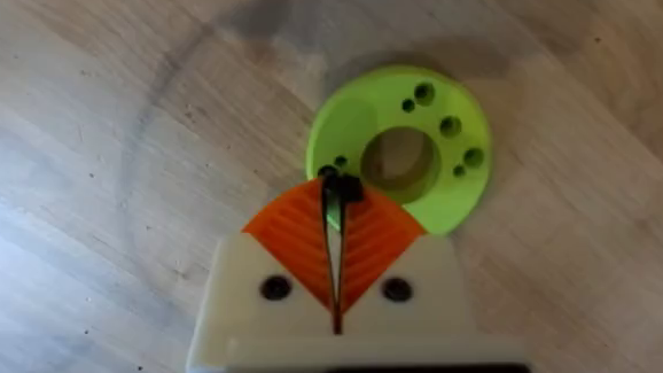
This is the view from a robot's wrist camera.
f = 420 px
<question>If I'm looking through this camera, how far away is the surface at (x=476, y=79)?
a) 37 cm
b) 21 cm
c) 11 cm</question>
<answer>b</answer>
<question>If I'm looking through this camera, how far away is the green round disc seen at (x=405, y=146)?
a) 21 cm
b) 10 cm
c) 45 cm
d) 94 cm</question>
<answer>a</answer>
<question>If I'm looking through this camera, how far away is the surface at (x=154, y=188)?
a) 37 cm
b) 13 cm
c) 22 cm
d) 7 cm</question>
<answer>c</answer>
<question>If I'm looking through this camera, how far away is the small black screw seen at (x=343, y=191)?
a) 11 cm
b) 18 cm</question>
<answer>b</answer>
<question>If I'm looking through this camera, how far away is the surface at (x=585, y=328)?
a) 26 cm
b) 43 cm
c) 73 cm</question>
<answer>a</answer>
